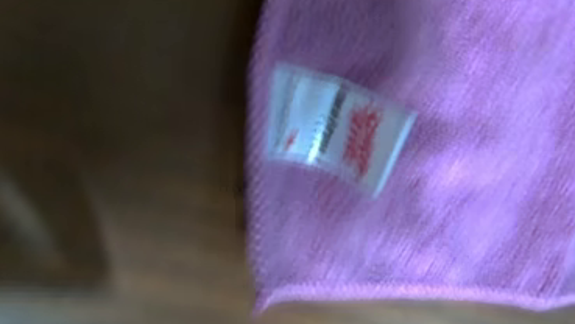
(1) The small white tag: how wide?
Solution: 0.8 inches.
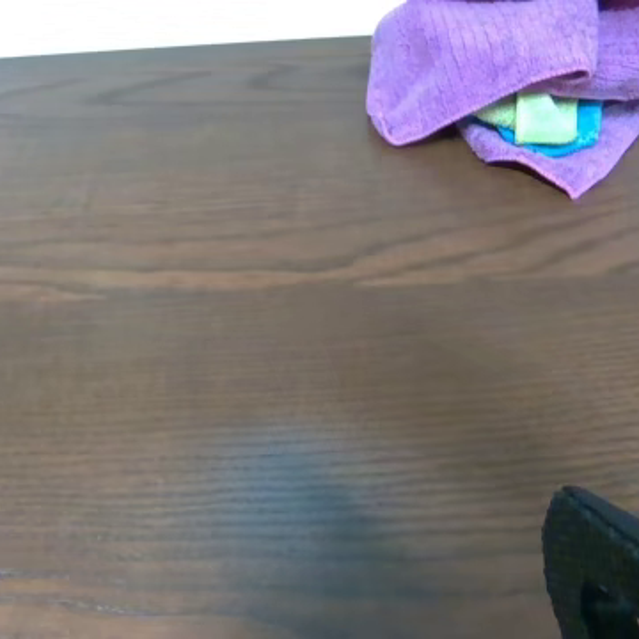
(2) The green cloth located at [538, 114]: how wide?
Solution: 1.2 inches.
